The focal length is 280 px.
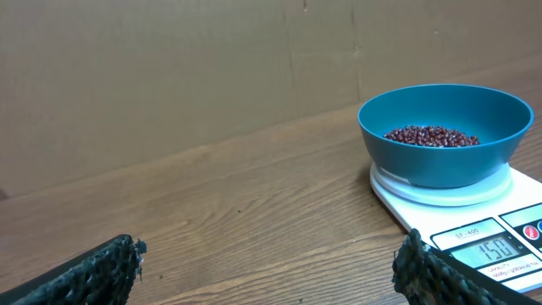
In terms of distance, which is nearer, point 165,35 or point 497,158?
point 497,158

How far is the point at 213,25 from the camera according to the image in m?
0.523

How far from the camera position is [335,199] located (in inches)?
14.43

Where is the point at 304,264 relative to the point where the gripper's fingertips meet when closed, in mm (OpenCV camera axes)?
(35, 84, 195)

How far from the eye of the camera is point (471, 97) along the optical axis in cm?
34.1

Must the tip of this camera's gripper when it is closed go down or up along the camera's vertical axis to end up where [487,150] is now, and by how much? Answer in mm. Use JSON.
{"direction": "up", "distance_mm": 36}

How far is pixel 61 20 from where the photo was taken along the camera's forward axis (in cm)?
47.2

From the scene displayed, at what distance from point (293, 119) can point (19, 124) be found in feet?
1.796

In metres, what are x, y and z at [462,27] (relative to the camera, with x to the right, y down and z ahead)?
(0.440, -0.290, 0.627)

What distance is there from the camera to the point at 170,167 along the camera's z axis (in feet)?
1.820

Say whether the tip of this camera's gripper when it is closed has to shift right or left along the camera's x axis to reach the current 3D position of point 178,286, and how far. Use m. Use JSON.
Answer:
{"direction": "left", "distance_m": 0.102}

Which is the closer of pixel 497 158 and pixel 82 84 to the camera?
pixel 497 158

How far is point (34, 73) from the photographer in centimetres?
49.7

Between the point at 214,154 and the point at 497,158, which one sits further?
the point at 214,154

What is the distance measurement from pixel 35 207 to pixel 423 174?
26.44 inches

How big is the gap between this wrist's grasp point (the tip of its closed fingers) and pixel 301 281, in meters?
0.204

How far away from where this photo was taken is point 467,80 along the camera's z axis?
2.003ft

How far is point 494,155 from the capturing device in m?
0.250

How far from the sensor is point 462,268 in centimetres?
7.1

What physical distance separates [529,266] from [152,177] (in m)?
0.545

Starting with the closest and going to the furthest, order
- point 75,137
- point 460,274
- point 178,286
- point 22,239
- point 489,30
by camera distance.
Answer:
1. point 460,274
2. point 178,286
3. point 22,239
4. point 75,137
5. point 489,30

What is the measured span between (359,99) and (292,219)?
1.339 feet

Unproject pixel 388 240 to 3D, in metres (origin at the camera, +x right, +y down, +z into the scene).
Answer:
(0.125, 0.093, 0.294)

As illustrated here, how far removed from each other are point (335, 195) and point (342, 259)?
10.5 cm

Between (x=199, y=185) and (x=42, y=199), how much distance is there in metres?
0.354

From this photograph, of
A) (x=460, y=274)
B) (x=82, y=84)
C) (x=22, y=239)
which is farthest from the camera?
(x=82, y=84)

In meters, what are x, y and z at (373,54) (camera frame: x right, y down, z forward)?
(0.226, -0.221, 0.613)
